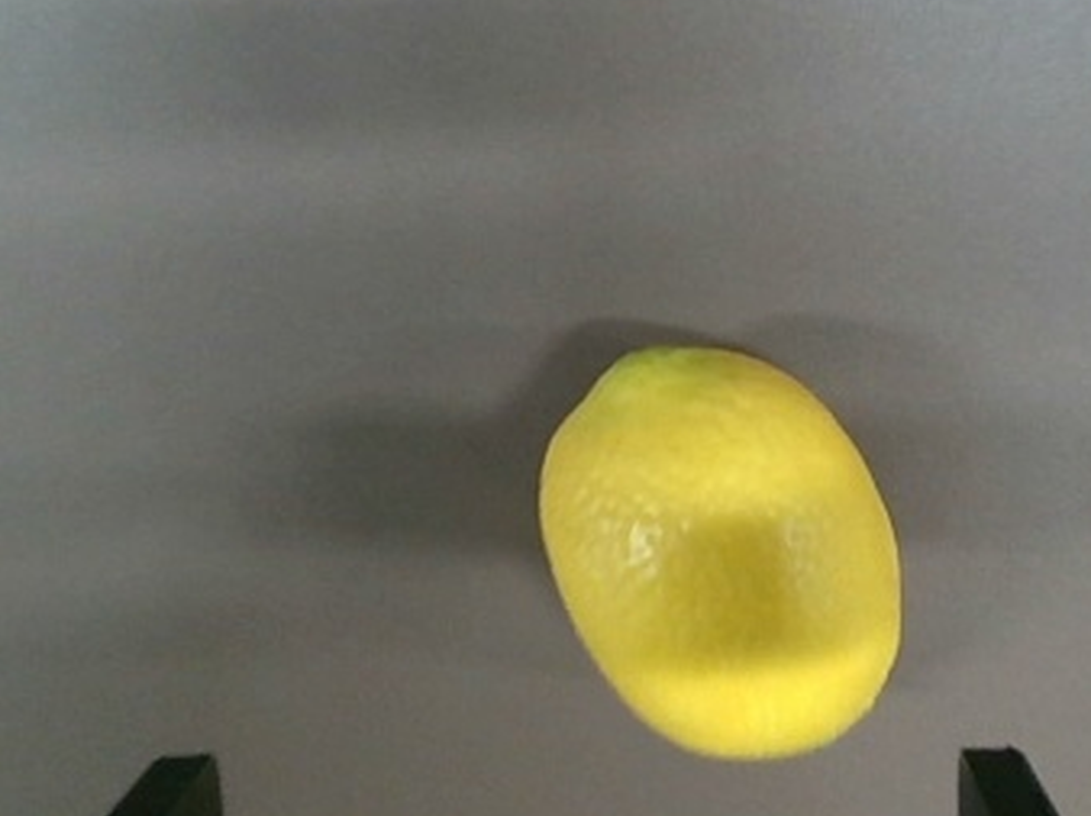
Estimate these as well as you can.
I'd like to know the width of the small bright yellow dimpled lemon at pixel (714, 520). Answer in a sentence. The small bright yellow dimpled lemon at pixel (714, 520) has a width of 6.3 centimeters.
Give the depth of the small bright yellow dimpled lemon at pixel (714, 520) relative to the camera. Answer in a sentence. The camera sees the small bright yellow dimpled lemon at pixel (714, 520) at a depth of 22.2 centimeters.
